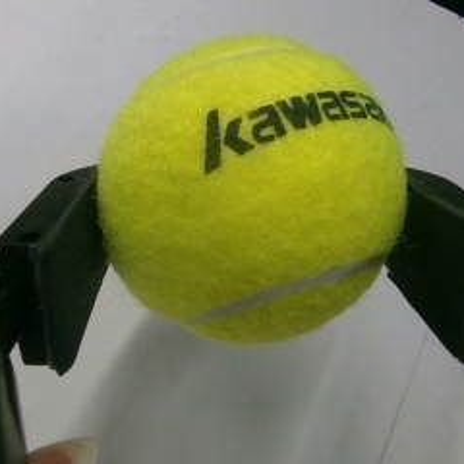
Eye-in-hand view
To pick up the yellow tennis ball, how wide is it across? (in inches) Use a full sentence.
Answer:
The yellow tennis ball is roughly 2.4in across.
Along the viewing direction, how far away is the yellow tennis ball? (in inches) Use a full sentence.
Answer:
The camera sees the yellow tennis ball at a depth of 2.8in.
